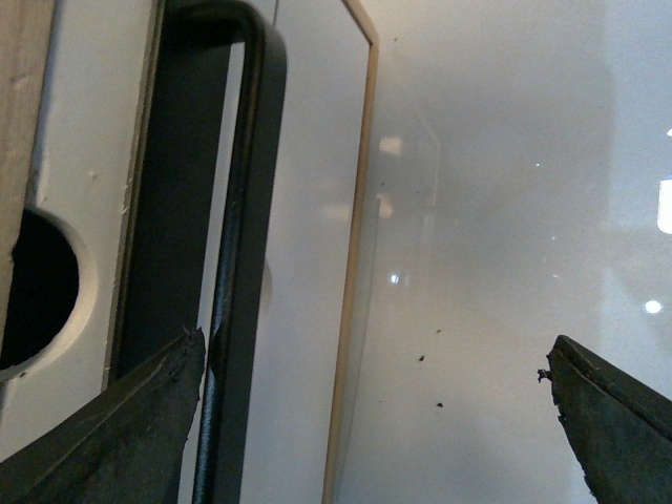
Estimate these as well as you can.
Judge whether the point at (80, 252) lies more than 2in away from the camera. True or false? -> True.
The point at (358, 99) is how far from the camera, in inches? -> Around 10.7in.
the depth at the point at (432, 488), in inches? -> Close to 9.9in.
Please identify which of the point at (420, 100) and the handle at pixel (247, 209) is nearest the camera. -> Closer: the handle at pixel (247, 209)
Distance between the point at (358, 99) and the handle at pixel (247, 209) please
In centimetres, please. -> My estimate is 19.1cm.
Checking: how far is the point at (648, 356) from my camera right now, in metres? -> Approximately 0.210m.
